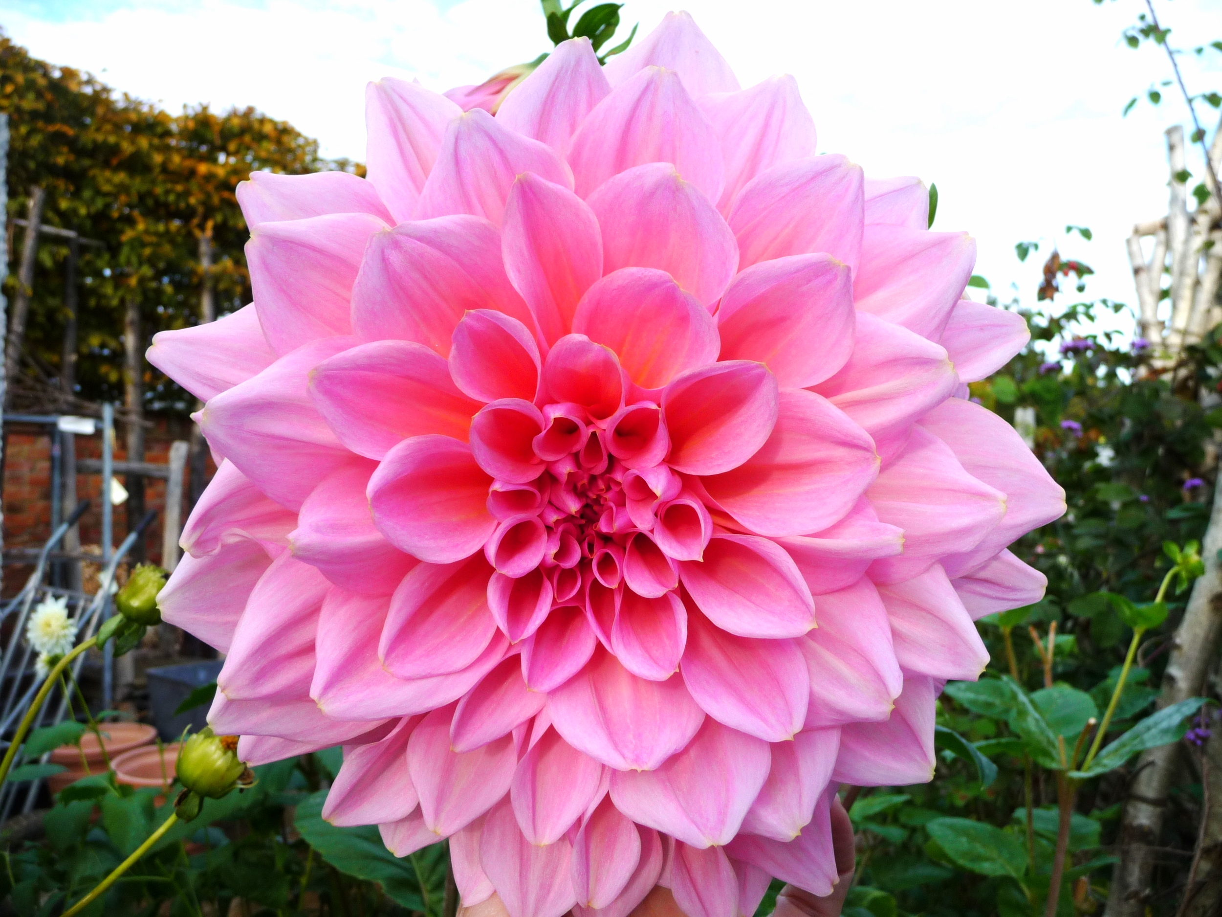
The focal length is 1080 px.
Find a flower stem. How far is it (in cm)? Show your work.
Pixel: (1115, 696)
Endpoints: (1084, 769), (1160, 590)
Apparent span = √((1160 − 1084)² + (769 − 590)²) = 194 px
Physical span ≈ 11.4 cm
Distance from the camera = focal length × physical span / apparent span = 1080 × 11.4 / 194 = 63.5 cm
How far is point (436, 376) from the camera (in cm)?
37.7
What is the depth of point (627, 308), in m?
0.373
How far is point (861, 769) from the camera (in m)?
0.377
